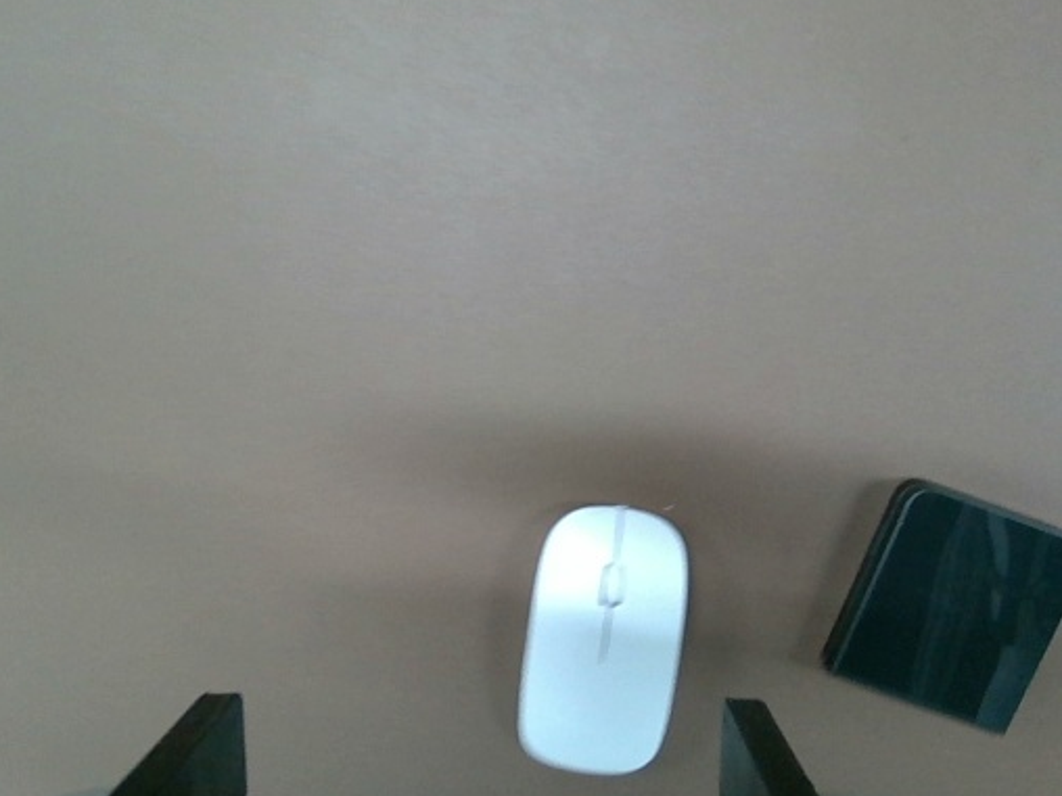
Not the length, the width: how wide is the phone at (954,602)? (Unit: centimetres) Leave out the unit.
7.8
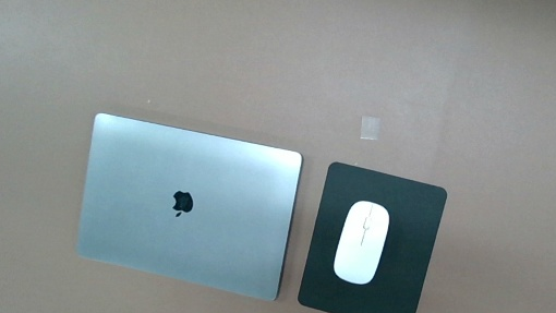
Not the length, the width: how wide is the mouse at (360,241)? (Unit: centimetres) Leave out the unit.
5.9
